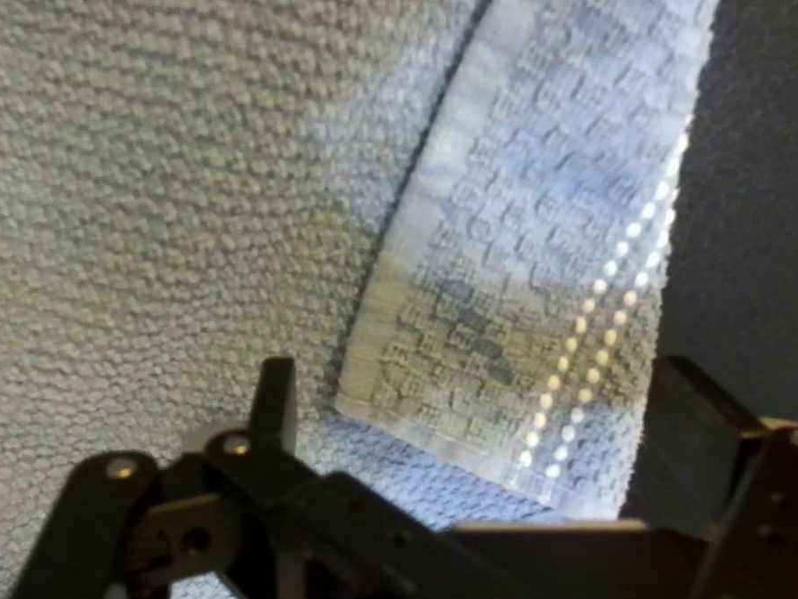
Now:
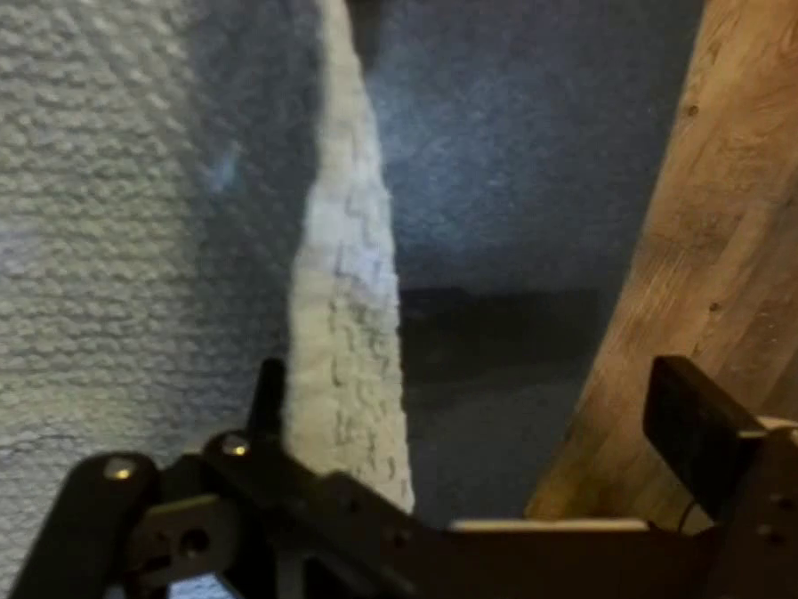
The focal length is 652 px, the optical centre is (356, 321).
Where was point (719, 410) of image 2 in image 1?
on the gripper
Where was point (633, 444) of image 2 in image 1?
hidden
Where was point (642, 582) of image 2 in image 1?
on the gripper
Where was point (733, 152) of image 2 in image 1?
out of view
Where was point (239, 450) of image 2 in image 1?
on the gripper
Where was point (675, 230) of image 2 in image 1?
out of view
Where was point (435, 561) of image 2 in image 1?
on the gripper
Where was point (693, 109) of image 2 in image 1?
out of view
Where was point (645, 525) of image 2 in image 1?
on the gripper
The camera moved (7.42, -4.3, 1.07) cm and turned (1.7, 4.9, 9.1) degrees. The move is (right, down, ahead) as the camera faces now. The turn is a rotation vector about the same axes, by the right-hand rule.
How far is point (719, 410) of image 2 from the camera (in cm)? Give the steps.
Match in image 1: it moves with the camera, so can't triangulate
Depth ≈ 13.3 cm
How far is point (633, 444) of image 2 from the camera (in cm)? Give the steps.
Match in image 1: hidden, so can't triangulate
Depth ≈ 144.2 cm
